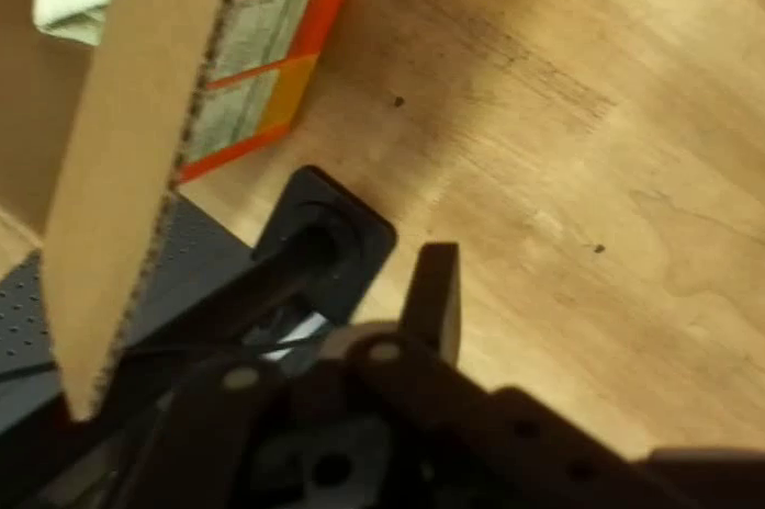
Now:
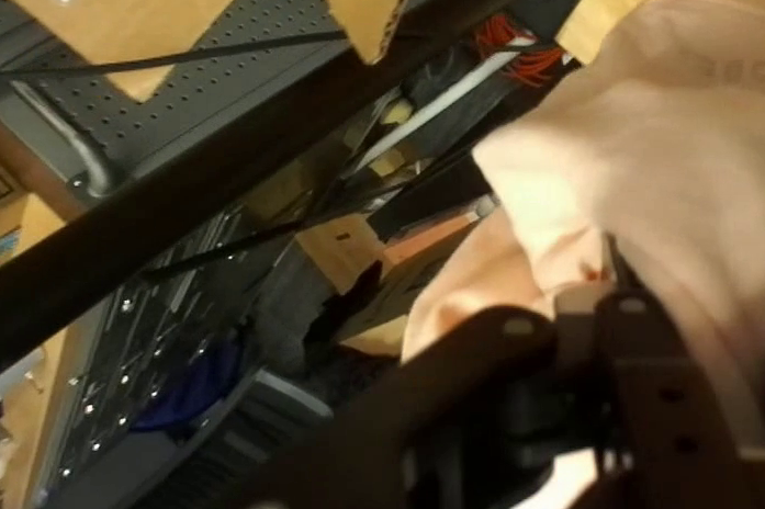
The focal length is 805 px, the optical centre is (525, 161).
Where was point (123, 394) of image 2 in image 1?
out of view
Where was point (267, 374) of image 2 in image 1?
out of view
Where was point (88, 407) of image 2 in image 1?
out of view
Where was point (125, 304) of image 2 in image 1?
out of view
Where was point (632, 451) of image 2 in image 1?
on the gripper
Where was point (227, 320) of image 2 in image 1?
out of view
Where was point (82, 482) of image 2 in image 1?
out of view
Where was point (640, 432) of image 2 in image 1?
on the gripper
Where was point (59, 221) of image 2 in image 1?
out of view
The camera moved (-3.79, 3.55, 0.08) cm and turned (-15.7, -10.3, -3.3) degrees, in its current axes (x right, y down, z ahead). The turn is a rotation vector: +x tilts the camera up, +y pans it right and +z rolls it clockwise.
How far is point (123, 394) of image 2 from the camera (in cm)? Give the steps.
Same point in image 1: out of view, so can't triangulate
Depth by eye ≈ 185.1 cm
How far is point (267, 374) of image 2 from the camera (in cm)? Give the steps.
Same point in image 1: out of view, so can't triangulate
Depth by eye ≈ 206.8 cm
